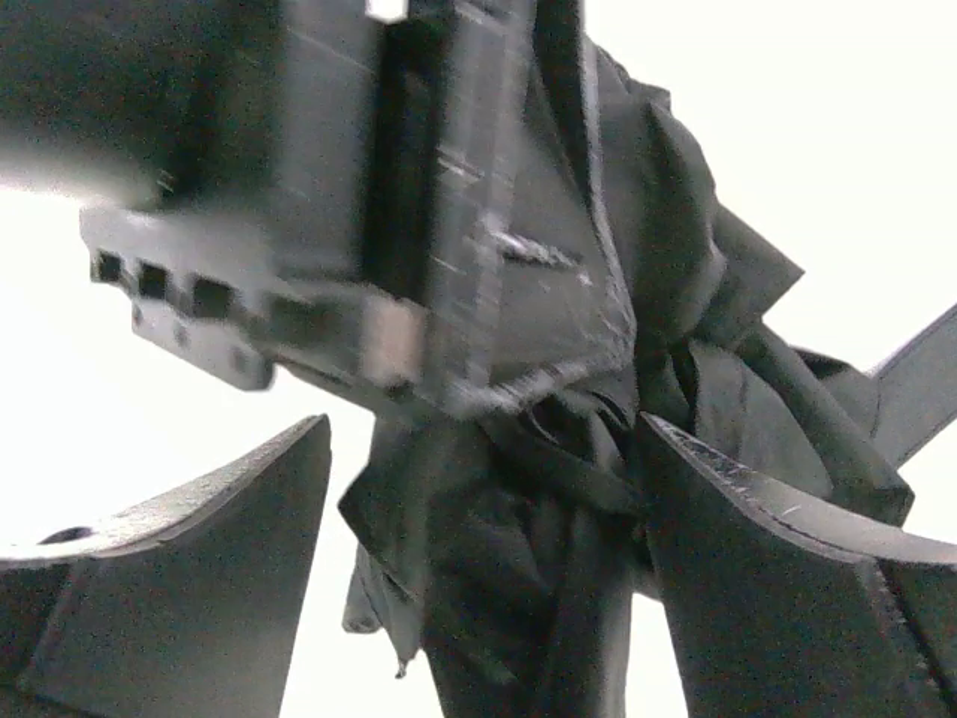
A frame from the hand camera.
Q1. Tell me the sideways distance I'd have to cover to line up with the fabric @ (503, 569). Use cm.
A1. Right: 0.5 cm

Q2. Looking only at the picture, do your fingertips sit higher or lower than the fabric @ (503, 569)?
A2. Higher

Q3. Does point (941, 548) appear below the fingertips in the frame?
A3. Yes

